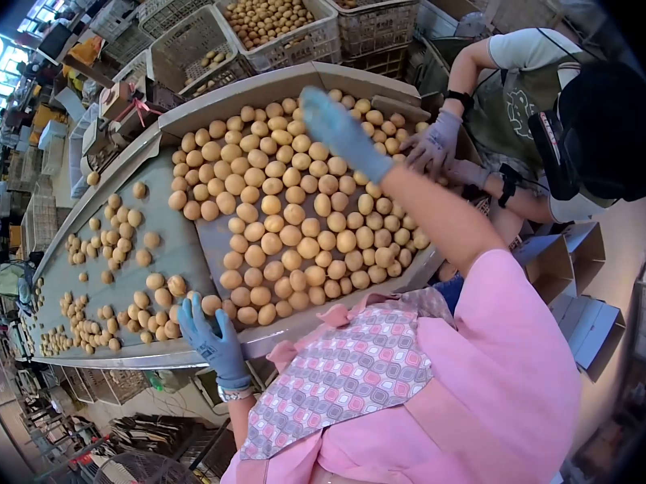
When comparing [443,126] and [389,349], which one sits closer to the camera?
[389,349]

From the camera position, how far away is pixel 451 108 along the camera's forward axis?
46.4 cm

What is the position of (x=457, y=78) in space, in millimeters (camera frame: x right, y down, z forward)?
(321, -382, 421)

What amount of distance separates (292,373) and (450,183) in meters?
0.57

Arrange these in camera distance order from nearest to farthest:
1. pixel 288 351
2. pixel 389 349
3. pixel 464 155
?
pixel 389 349 < pixel 288 351 < pixel 464 155

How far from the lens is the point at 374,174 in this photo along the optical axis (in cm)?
34.9

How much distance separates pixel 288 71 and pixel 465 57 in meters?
0.43

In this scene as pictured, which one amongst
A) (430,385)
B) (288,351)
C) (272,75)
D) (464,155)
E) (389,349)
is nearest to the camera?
(430,385)

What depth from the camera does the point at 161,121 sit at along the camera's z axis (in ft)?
1.45

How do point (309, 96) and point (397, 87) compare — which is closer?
point (309, 96)

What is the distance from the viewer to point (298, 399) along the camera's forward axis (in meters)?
0.25

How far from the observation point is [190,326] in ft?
1.30

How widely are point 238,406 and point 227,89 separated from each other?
0.67 m

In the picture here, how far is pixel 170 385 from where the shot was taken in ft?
3.38

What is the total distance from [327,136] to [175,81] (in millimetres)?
1002

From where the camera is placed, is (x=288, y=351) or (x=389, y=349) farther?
(x=288, y=351)

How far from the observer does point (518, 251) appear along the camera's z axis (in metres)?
1.01

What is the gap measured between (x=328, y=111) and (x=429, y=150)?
29.9 centimetres

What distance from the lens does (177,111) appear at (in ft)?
1.47

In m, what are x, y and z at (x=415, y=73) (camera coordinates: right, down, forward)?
(0.459, -0.810, 0.930)

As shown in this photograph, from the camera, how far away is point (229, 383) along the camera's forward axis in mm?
380

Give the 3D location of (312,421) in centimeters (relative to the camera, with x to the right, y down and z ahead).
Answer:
(-0.7, 17.9, 20.1)

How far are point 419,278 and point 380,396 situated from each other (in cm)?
34.5
